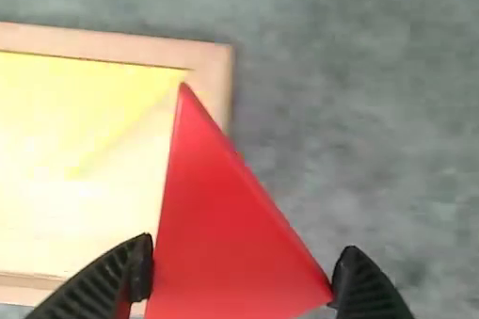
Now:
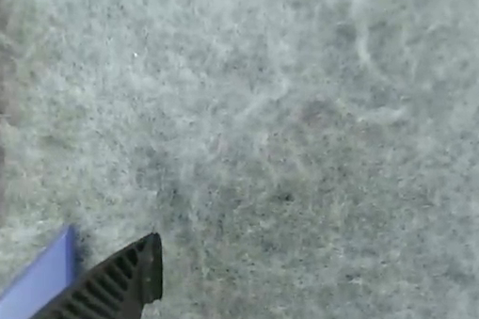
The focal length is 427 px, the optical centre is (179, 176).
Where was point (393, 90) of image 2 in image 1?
out of view
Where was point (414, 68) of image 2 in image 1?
out of view
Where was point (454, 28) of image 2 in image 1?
out of view
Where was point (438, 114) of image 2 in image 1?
out of view
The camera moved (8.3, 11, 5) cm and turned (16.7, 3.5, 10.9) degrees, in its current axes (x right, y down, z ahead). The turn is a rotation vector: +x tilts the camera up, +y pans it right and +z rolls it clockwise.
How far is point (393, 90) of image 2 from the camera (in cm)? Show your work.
Match in image 1: out of view, so can't triangulate
Estimated depth ≈ 13.9 cm
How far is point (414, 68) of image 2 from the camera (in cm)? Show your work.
Match in image 1: out of view, so can't triangulate
Estimated depth ≈ 13.9 cm
